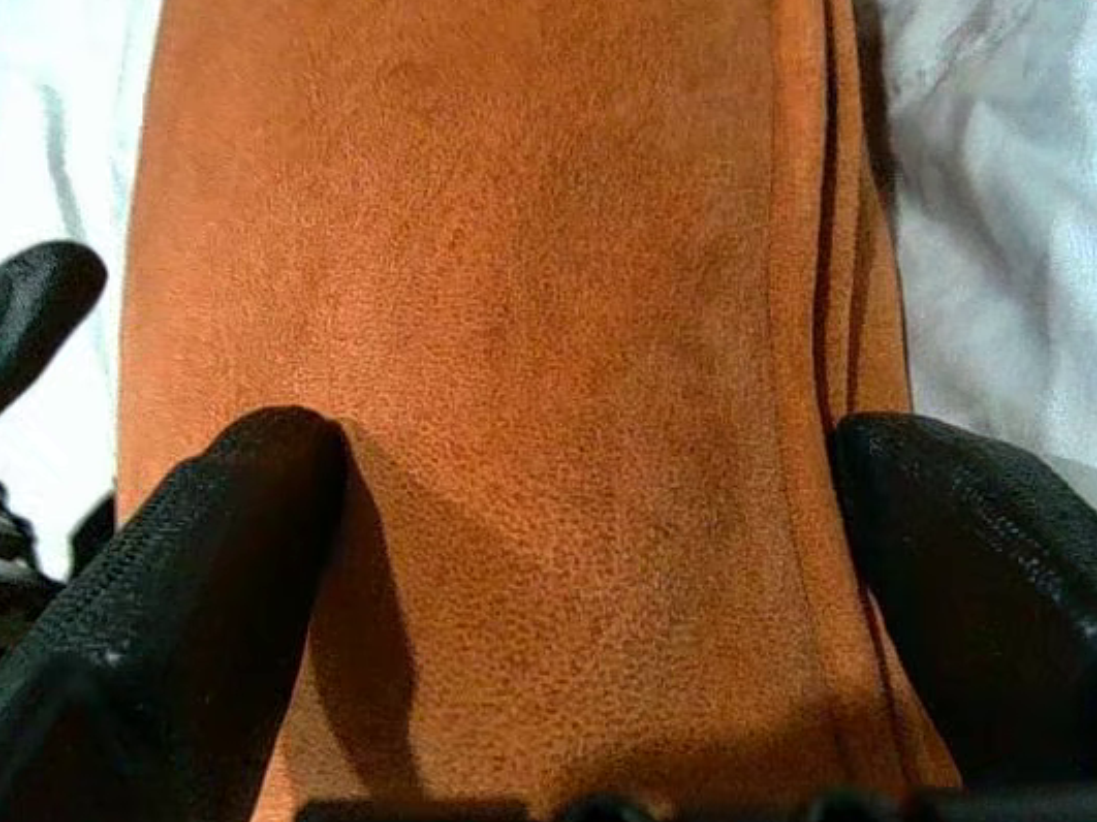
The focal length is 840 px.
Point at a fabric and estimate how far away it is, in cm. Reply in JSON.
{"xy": [505, 193], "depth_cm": 10.7}
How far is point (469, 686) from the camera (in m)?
0.09
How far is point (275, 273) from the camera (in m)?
0.12
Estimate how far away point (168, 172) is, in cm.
14.4
